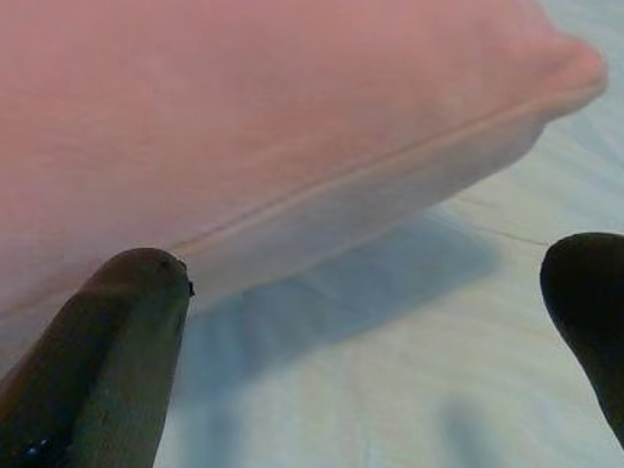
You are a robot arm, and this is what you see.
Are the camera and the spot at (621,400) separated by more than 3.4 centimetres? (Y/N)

Y

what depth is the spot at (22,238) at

around 10.3 centimetres

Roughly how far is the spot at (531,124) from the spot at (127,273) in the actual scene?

around 11.3 centimetres

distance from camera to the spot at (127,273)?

around 9.9 centimetres

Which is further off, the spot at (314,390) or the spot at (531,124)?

the spot at (314,390)

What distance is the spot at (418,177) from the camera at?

around 14.6 centimetres

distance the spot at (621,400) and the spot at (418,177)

around 7.7 centimetres

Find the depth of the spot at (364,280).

around 22.7 centimetres

